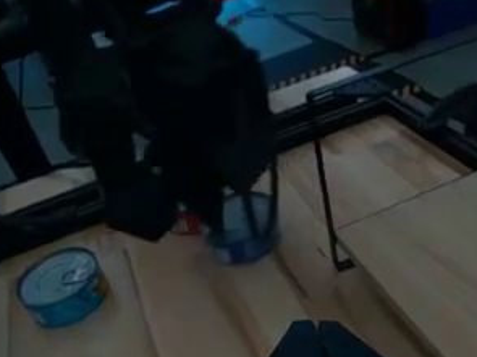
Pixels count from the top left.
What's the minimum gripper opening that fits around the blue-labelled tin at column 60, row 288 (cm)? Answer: about 7.8 centimetres
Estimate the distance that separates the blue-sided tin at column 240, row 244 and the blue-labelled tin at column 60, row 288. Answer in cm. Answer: about 18.3 centimetres
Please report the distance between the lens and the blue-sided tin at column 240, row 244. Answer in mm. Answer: about 528 millimetres
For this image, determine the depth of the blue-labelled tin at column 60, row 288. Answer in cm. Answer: about 52.2 centimetres
